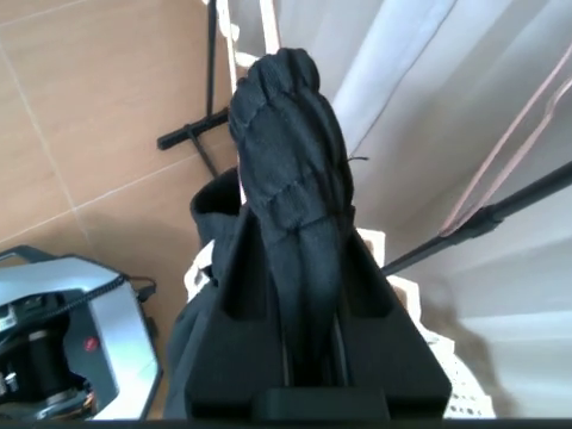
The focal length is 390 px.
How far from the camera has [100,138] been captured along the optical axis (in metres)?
1.307

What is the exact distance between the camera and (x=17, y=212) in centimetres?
115.0

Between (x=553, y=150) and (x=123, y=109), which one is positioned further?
(x=123, y=109)

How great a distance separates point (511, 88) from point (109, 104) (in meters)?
1.261

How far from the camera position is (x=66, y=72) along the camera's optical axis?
1362mm

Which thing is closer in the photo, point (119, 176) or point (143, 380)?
point (143, 380)

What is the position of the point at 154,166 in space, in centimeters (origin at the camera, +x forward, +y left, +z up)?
(132.7, 46.6, 16.9)

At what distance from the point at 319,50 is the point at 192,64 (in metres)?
0.630

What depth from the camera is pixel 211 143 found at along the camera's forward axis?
1419 millimetres

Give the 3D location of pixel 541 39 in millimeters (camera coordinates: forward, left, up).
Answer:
(592, -387, 265)

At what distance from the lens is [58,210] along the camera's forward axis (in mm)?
1186

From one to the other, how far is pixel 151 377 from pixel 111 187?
67.0 centimetres

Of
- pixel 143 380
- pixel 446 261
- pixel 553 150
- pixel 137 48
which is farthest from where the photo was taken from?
pixel 137 48

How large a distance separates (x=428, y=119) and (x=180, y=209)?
2.700 ft

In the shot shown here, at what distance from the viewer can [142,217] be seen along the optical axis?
1252 millimetres

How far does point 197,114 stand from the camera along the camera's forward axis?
1443 millimetres

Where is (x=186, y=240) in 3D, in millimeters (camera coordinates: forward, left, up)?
(1266, 334, -88)

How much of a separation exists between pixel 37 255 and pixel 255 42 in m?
1.064

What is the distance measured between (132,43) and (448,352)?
1.542 meters

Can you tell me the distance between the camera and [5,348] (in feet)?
2.670

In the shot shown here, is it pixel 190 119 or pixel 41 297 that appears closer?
pixel 41 297

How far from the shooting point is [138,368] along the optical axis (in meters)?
0.872

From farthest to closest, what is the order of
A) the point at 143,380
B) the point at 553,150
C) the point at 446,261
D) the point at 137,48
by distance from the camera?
the point at 137,48
the point at 446,261
the point at 143,380
the point at 553,150
